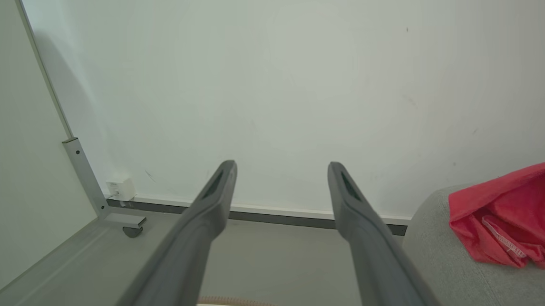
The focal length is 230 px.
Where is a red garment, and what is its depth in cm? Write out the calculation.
Location: (519, 222)
Edges: (519, 170), (519, 267)
Size in the image = 267 − 170 = 97 px
Real size ≈ 10.9 cm
Depth = focal length × real size / size in the image = 230 × 10.9 / 97 = 25.8 cm
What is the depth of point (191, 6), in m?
0.605
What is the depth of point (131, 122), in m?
0.819
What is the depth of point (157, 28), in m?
0.652
